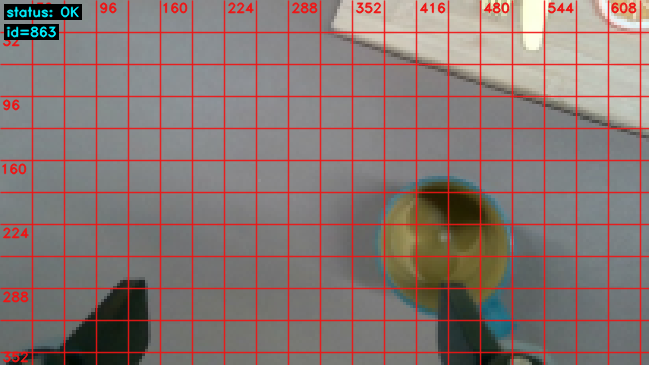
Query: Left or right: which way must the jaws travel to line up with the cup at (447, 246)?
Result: right
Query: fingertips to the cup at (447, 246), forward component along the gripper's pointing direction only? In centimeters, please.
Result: 22
